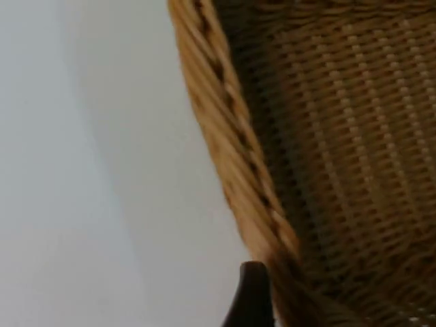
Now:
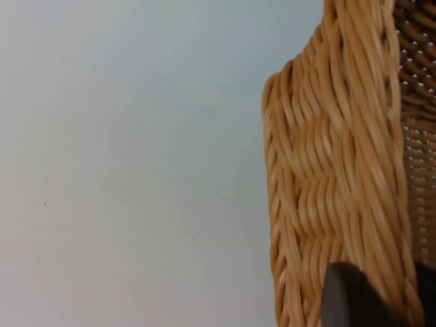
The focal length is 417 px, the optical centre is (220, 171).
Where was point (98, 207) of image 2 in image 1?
[21, 106]
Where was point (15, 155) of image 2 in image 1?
out of view
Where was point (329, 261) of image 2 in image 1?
moved
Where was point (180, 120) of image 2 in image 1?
out of view
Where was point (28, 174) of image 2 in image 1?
out of view
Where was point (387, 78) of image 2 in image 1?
moved
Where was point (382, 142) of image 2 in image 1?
moved
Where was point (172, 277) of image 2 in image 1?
[156, 197]
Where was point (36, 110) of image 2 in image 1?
out of view
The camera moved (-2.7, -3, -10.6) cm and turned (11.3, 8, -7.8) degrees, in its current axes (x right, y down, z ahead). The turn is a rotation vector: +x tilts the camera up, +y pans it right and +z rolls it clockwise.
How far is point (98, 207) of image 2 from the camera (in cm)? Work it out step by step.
Match in image 1: (21, 106)
Lens distortion: small
Without the rotation = (21, 106) rotated by (-11.3, -8, 7.8) degrees = (-45, 155)
Parallax in x = -45 − 98 = -143 px
Pixels from centre = -45 − 220 = -265 px
Depth = (focal length × move right − pixels from centre × move ahead) / parallax = (417 × (-2.7) − (-265) × (-10.6)) / (-143) = (-1125.9 − 2809) / (-143) = -3934.9 / (-143) = 27.5 cm
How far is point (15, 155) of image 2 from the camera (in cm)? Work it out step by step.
Match in image 1: out of view, so can't triangulate
Estimated depth ≈ 26.1 cm
